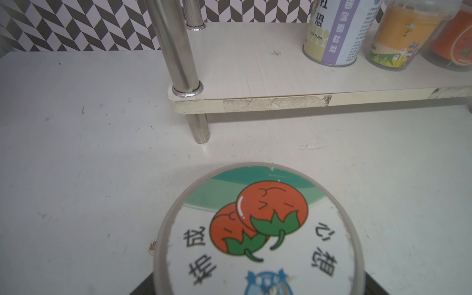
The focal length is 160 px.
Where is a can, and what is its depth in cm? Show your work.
Pixel: (341, 20)
Endpoints: (309, 21), (366, 35)
Size in pixels = sqrt((366 - 309)^2 + (35 - 21)^2) = 59 px
True size ≈ 6.6 cm
Distance = focal length * true size / size in pixels = 160 * 6.6 / 59 = 17.9 cm
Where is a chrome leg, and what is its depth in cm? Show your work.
Pixel: (197, 120)
Endpoints: (190, 130), (208, 126)
Size in pixels = sqrt((208 - 190)^2 + (130 - 126)^2) = 18 px
True size ≈ 2.1 cm
Distance = focal length * true size / size in pixels = 160 * 2.1 / 18 = 18.7 cm
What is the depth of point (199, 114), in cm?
18.1
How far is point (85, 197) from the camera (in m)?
0.171
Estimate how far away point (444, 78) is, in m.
0.211
